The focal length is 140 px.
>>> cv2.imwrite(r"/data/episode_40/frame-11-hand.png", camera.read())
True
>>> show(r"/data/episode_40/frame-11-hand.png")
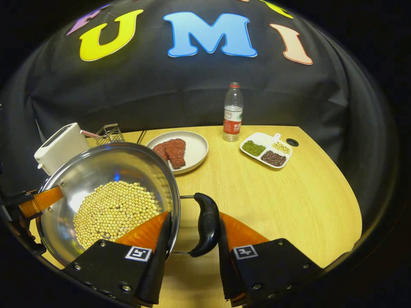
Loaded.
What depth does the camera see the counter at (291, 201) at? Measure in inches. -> ~10.4 inches
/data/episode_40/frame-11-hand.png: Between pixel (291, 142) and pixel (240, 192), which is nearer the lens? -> Pixel (240, 192)
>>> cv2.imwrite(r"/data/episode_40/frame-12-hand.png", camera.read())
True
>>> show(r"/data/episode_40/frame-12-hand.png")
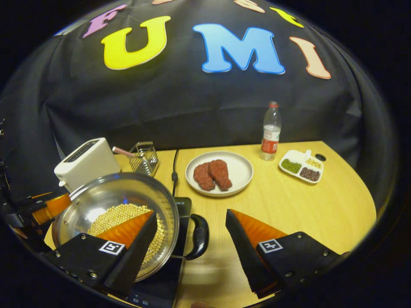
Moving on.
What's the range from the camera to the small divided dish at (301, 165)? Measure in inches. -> ~15.0 inches
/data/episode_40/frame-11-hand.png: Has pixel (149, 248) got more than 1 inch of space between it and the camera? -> Yes
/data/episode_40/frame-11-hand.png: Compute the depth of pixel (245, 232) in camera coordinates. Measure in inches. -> ~3.5 inches
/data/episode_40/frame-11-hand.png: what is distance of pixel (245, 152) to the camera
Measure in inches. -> ~15.7 inches
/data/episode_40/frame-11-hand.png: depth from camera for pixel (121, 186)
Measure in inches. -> ~8.0 inches
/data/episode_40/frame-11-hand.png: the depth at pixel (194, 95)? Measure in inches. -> ~18.8 inches
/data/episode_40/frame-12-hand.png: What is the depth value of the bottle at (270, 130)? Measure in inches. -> ~16.0 inches
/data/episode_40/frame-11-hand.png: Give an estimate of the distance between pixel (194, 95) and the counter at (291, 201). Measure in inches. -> ~19.6 inches
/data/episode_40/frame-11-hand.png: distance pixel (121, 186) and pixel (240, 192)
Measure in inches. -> ~9.9 inches
